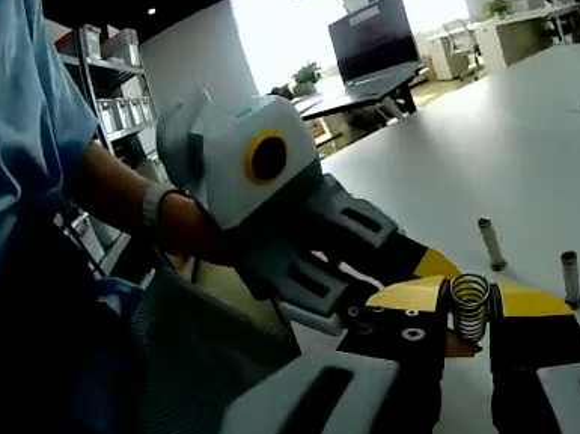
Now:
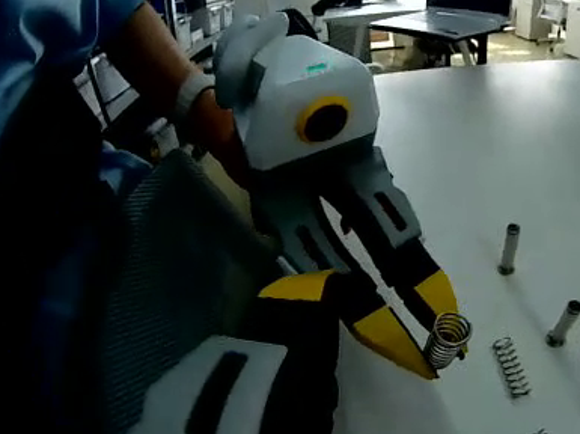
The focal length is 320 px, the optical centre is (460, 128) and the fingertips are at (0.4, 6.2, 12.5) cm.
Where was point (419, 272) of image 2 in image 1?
[411, 258]
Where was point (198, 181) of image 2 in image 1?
[191, 292]
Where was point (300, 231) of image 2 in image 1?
[290, 271]
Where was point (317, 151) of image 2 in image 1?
[274, 192]
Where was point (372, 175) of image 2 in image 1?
[332, 197]
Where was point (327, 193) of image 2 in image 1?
[301, 232]
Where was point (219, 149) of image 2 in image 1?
[192, 238]
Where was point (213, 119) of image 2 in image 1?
[179, 218]
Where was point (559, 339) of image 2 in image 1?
[577, 300]
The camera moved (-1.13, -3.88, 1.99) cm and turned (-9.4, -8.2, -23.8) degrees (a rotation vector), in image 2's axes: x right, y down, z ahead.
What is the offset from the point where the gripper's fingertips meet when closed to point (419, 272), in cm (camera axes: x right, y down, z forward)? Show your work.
Match in image 1: (411, 258)
Lens distortion: significant, but it mostly cancels in the depth
Without the rotation = (411, 258) rotated by (9.4, 8.2, 23.8) degrees = (423, 180)
Parallax in y = 180 - 272 = -92 px
Pixels from centre = 180 - 128 = 52 px
Depth = (focal length · move down - pixels from centre · move ahead) / parallax = (320 · (-3.88) - 52 · 1.99) / (-92) = (-1241.6 - 103.48) / (-92) = -1345.08 / (-92) = 14.6 cm
Right of the camera ≈ -2.0 cm
Down from the camera ≈ 7.1 cm
From the fingertips = (right, down, depth) - fingertips = (-2.0, 7.1, 14.6) - (0.4, 6.2, 12.5) = (-2.4, 0.9, 2.1) cm
Is that point where the fingertips would close? no
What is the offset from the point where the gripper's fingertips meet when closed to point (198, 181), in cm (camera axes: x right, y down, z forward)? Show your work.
Match in image 1: (191, 292)
Lens distortion: significant, but it mostly cancels in the depth
Without the rotation = (191, 292) rotated by (9.4, 8.2, 23.8) degrees = (242, 124)
Parallax in y = 124 - 181 = -57 px
Pixels from centre = 124 - 128 = -4 px
Depth = (focal length · move down - pixels from centre · move ahead) / parallax = (320 · (-3.88) - (-4) · 1.99) / (-57) = (-1241.6 - (-7.96)) / (-57) = -1233.64 / (-57) = 21.6 cm
Right of the camera ≈ -24.1 cm
Down from the camera ≈ 4.9 cm
From the fingertips = (right, down, depth) - fingertips = (-24.1, 4.9, 21.6) - (0.4, 6.2, 12.5) = (-24.5, -1.3, 9.1) cm
Is that point where the fingertips would close? no
